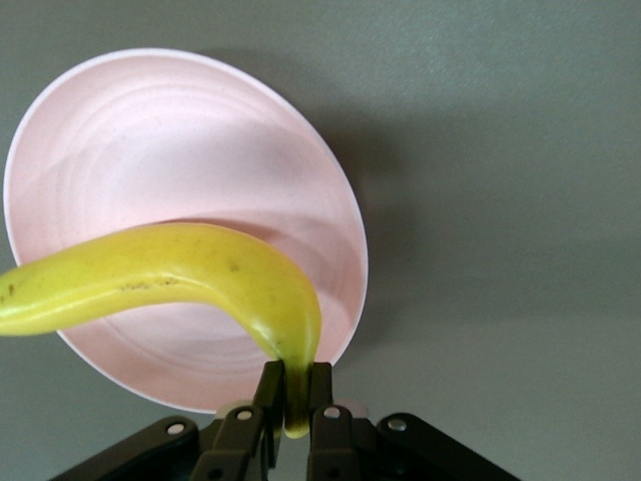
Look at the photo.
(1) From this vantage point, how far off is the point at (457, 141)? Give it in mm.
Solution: 183 millimetres
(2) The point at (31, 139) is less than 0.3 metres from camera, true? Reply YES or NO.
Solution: YES
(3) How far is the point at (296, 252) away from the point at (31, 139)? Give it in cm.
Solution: 15 centimetres
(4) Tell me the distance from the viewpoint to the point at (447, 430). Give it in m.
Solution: 0.24 metres
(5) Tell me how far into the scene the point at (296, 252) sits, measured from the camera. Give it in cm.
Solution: 21 centimetres
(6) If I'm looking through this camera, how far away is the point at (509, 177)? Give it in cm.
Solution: 18 centimetres
